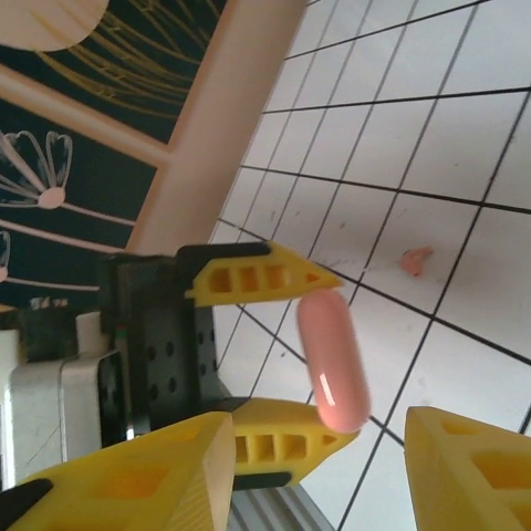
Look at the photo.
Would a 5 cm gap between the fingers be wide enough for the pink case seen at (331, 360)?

yep

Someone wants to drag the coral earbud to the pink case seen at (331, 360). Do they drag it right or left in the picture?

left

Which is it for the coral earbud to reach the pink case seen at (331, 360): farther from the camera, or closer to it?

closer

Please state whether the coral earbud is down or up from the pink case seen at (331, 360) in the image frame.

up

